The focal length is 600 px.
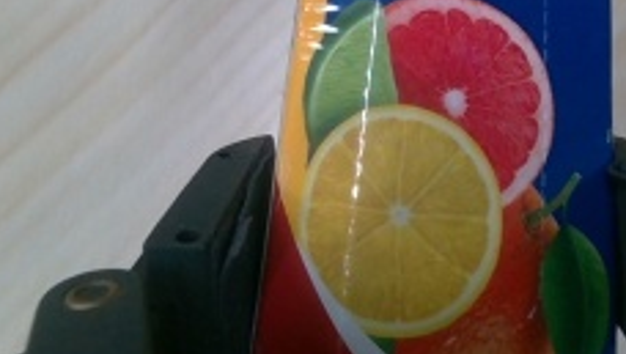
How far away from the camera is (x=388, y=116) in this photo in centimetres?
8.0

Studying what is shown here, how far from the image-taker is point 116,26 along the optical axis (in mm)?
145

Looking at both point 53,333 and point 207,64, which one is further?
point 207,64

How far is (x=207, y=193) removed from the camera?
8.1 cm

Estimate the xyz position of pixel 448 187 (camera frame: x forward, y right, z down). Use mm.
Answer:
(78, 18, 1)

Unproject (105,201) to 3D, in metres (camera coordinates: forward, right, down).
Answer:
(0.138, -0.045, 0.005)

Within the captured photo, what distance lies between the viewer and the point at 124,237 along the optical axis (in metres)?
0.14

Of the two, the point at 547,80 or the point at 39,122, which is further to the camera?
the point at 39,122

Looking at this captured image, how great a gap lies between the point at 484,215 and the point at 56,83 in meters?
0.11

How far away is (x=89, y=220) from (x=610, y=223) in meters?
0.11

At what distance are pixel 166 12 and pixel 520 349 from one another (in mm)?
112

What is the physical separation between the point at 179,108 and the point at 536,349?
0.318 feet

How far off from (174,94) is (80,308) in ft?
0.27

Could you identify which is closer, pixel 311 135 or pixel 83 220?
pixel 311 135

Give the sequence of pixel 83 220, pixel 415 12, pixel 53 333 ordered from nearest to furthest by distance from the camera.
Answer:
pixel 53 333 → pixel 415 12 → pixel 83 220

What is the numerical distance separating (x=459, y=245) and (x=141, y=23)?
10.2cm

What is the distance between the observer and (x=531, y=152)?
7.9cm

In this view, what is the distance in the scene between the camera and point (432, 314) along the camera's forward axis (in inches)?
2.97

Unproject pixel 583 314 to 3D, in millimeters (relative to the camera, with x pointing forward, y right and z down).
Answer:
(76, 36, 18)

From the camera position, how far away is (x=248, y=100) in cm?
14.2

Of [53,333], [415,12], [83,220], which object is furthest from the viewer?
[83,220]

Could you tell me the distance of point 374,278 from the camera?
0.08 meters

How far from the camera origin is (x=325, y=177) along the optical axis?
0.08m
